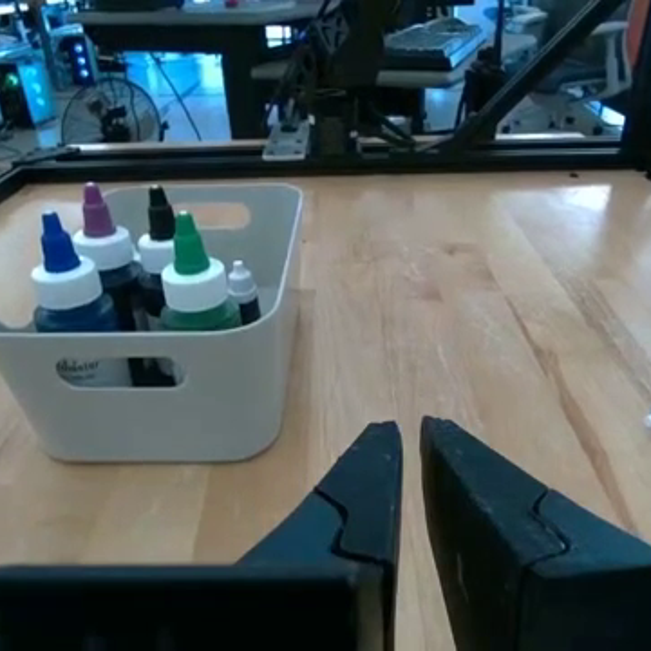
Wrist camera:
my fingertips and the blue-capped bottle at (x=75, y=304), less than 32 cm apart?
yes
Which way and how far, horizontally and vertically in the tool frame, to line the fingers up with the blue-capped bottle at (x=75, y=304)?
left 13.1 cm, then down 2.1 cm
